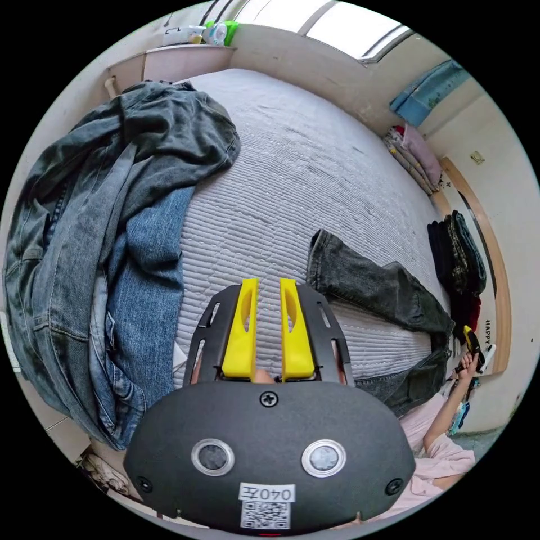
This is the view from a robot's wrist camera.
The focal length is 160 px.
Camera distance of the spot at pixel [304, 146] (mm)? 420 mm
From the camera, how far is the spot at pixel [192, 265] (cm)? 21.6 cm
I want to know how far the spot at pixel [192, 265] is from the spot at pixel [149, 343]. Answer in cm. 12.3 cm
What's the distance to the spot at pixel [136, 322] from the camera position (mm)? 155 mm
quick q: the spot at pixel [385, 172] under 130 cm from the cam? yes
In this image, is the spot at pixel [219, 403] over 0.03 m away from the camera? yes
